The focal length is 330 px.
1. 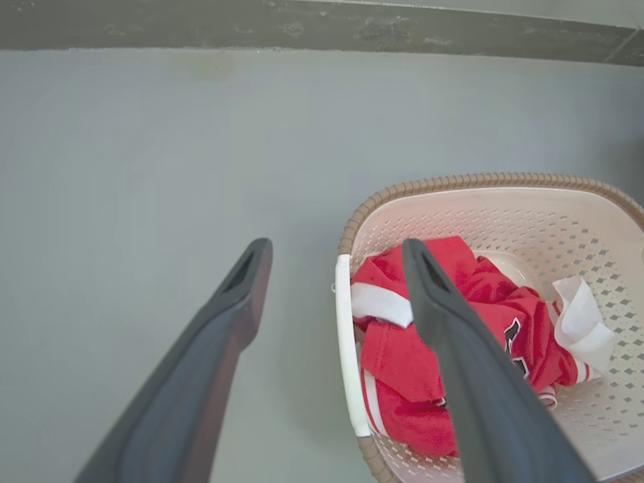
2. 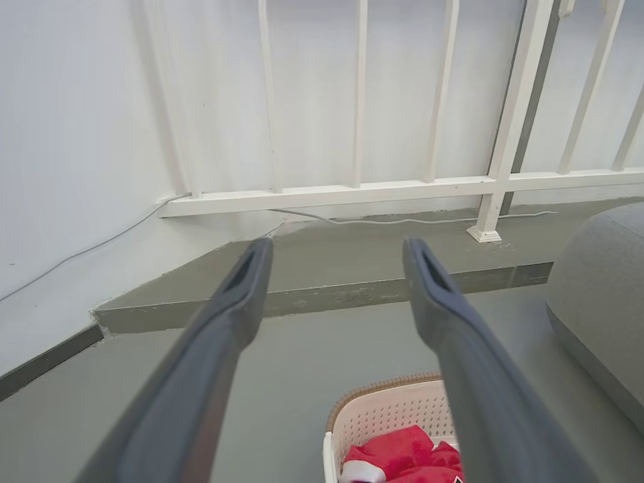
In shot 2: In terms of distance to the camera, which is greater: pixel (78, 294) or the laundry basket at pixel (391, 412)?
Between pixel (78, 294) and the laundry basket at pixel (391, 412), the more distant from the lens is pixel (78, 294).
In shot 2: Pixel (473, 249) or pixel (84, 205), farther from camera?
Given pixel (473, 249) and pixel (84, 205), the farther one from the lens is pixel (473, 249).
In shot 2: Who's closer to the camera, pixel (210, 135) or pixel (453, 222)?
In the comparison between pixel (210, 135) and pixel (453, 222), the closer to the camera is pixel (210, 135).
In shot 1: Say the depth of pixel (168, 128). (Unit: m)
The camera sees pixel (168, 128) at a depth of 0.390 metres.
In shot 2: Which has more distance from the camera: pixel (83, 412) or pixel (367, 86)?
Checking pixel (367, 86) against pixel (83, 412), the farther from the camera turns out to be pixel (367, 86).
